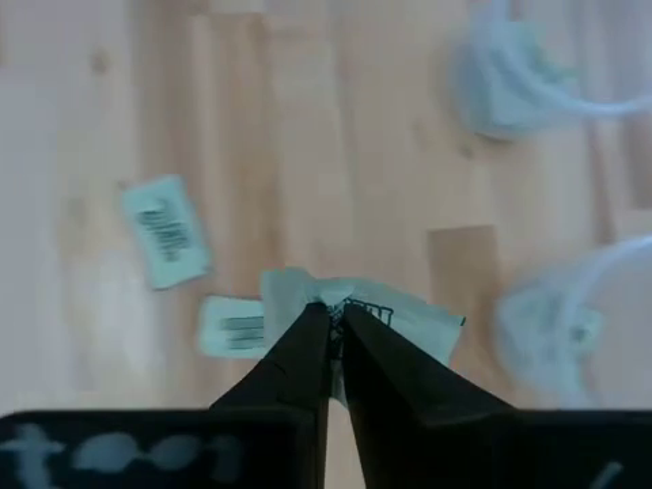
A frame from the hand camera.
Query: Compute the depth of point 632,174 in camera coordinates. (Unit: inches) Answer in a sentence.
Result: The camera is 12 inches from point 632,174.
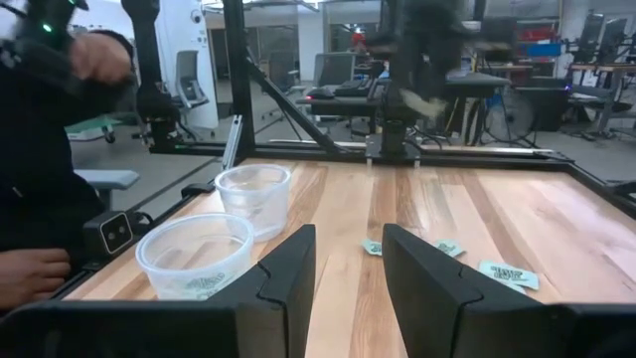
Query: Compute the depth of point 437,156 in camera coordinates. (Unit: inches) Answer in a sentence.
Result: The camera is 29 inches from point 437,156.
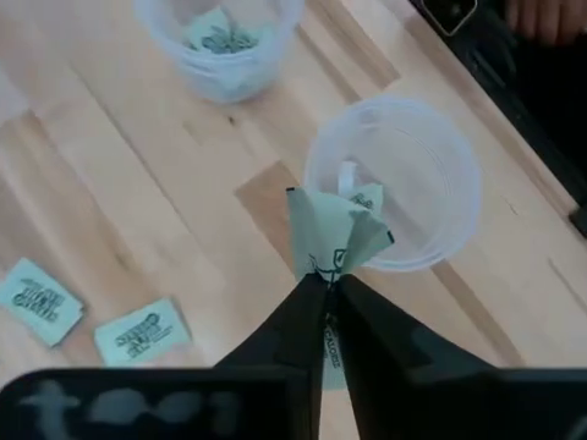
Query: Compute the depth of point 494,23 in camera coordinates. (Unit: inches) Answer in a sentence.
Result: The camera is 12 inches from point 494,23.
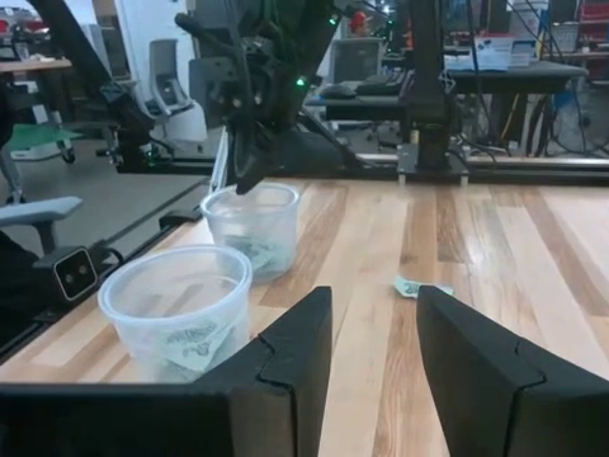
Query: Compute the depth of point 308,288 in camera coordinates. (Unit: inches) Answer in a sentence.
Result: The camera is 17 inches from point 308,288.
